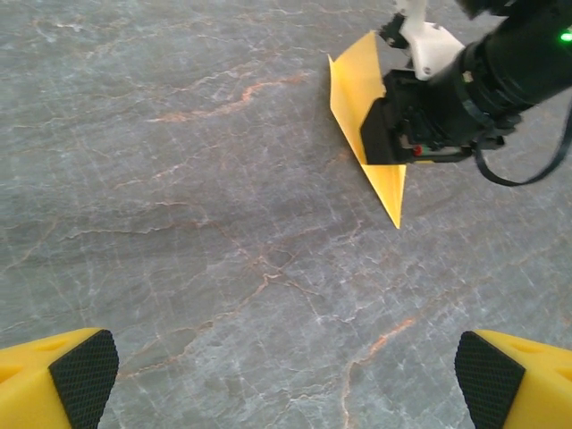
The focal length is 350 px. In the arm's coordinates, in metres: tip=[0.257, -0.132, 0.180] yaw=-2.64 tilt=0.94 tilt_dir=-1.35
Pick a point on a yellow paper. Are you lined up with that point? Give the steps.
Yellow paper: at (356, 71)
Going straight down, the gripper lands at: (203, 366)
Offset right in the image ≈ 0.132 m
Offset up in the image ≈ 0.289 m
Image right, in the arm's axes = (cos(yaw), sin(yaw)) = (cos(-2.64), sin(-2.64)) = (-0.877, -0.481)
Image up, in the arm's axes = (-sin(yaw), cos(yaw)) = (0.481, -0.877)
Move = offset right × image right + offset up × image up = 0.132 × (-0.877, -0.481) + 0.289 × (0.481, -0.877) = (0.023, -0.317) m
Goal = tip + move = (0.257, -0.132) + (0.023, -0.317) = (0.280, -0.449) m
Distance to move = √(0.023² + (-0.317)²) = 0.318 m
Lined up (within 0.02 m)? 0.318 ≥ 0.02, so no
